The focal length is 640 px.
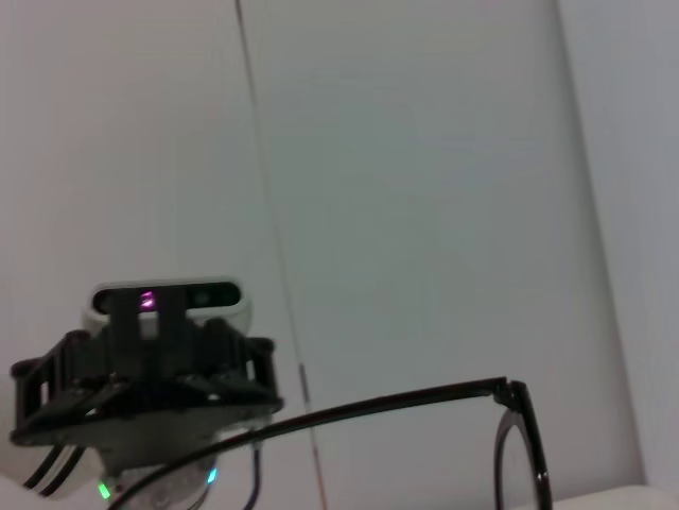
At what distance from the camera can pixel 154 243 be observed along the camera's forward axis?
0.715 m

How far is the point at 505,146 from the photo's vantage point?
773 mm

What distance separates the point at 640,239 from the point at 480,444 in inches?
11.60

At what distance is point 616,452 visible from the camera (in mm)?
781

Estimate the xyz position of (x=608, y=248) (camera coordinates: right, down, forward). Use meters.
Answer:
(0.305, -0.010, 0.756)

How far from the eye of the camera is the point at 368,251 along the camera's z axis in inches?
29.45

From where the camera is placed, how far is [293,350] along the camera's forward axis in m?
0.733

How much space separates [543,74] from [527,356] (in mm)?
339

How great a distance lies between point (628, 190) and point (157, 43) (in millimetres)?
543

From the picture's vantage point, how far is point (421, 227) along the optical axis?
0.757 metres

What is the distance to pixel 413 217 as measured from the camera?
756mm

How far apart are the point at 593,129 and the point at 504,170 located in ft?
0.357

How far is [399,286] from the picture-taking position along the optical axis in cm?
75.2

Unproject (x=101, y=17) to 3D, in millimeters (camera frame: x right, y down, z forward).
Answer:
(-270, -263, 714)

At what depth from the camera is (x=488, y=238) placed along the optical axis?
0.768 metres

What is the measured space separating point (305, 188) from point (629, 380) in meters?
0.442

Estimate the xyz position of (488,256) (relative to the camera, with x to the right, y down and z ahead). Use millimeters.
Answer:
(169, 0, 767)

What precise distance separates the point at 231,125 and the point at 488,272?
0.345 metres
